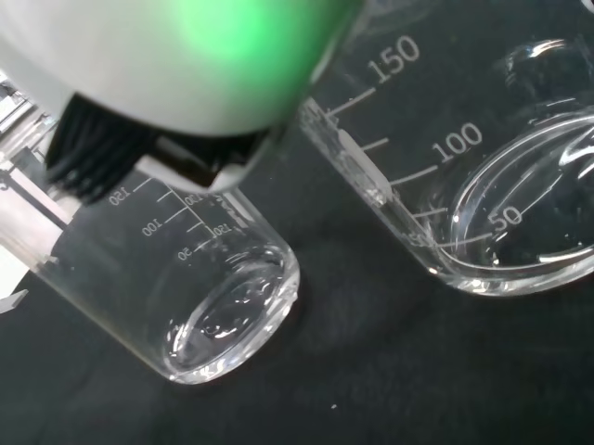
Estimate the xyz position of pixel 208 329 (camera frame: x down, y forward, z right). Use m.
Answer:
(0.038, 0.202, -0.032)

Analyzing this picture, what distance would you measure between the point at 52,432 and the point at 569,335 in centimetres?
20.0

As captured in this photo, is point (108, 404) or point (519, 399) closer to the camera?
point (519, 399)

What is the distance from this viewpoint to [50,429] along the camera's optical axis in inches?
9.11

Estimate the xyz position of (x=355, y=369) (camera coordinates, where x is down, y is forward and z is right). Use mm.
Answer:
(37, 145, 14)

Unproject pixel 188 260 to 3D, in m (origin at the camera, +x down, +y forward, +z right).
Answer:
(0.014, 0.219, -0.043)

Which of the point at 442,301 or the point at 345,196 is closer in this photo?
the point at 442,301

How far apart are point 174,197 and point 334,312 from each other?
0.262ft

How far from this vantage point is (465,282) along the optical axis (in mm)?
141

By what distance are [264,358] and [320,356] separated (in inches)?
0.95

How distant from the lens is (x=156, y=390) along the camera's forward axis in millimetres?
201

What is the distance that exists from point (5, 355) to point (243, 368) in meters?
0.236

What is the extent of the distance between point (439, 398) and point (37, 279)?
15.50 inches

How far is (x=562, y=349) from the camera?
4.44 inches

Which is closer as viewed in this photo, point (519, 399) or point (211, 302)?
point (519, 399)

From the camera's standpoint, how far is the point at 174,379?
7.49 inches

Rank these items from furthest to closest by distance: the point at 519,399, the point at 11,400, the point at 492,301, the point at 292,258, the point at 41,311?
the point at 41,311
the point at 11,400
the point at 292,258
the point at 492,301
the point at 519,399

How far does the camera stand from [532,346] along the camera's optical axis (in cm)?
11.8

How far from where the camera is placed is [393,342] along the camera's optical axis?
14.4 cm

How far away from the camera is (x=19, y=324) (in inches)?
14.81

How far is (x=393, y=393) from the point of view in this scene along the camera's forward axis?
13.2 cm

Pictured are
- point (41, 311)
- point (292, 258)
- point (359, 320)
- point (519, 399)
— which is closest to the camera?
point (519, 399)

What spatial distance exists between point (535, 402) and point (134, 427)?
0.135 metres
